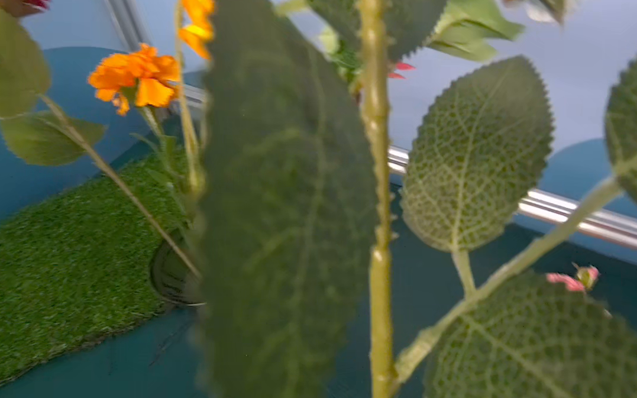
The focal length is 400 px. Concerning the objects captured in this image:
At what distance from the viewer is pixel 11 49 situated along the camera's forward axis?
13.30 inches

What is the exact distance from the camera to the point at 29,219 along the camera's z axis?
76.5cm

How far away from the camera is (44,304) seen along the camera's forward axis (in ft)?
2.085

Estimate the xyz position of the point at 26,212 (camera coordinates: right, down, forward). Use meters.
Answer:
(-0.504, 0.026, 0.779)

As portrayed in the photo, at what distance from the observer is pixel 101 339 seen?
590 millimetres

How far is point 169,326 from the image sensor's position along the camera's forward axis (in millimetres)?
594

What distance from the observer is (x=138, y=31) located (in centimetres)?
91.2

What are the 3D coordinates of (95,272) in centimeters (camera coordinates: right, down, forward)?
(-34.0, 11.0, 66.8)

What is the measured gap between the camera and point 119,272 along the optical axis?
26.11 inches

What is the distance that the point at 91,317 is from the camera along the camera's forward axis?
61.0cm

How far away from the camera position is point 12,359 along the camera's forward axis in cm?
57.7
